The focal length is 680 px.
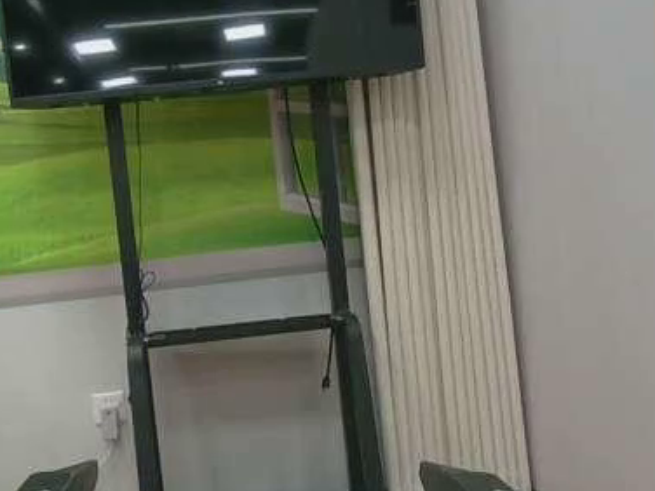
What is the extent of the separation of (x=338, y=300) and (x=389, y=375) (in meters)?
0.236

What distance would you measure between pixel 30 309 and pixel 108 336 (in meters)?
0.218

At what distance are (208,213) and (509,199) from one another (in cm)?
78.0

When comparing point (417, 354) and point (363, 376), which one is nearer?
point (363, 376)

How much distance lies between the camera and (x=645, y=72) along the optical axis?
138.1 cm

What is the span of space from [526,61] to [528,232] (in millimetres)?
404

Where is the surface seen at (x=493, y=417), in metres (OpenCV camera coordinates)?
(0.430, 0.450, 1.816)

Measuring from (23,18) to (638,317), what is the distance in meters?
1.449

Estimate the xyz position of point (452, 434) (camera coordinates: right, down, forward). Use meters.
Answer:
(0.321, 0.493, 1.790)

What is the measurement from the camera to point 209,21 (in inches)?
62.75

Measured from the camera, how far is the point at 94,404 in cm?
172.8

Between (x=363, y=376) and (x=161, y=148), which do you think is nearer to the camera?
(x=363, y=376)

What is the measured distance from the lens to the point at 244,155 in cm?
184.8

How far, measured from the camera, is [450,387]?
5.886ft

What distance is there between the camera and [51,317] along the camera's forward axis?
1.715 meters

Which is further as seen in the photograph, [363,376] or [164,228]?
[164,228]

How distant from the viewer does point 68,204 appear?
1736 millimetres

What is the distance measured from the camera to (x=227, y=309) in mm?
1822

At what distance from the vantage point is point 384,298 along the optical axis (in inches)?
70.32

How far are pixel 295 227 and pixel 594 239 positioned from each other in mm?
727

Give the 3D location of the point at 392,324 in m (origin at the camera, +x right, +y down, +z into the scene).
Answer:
(0.164, 0.206, 1.777)
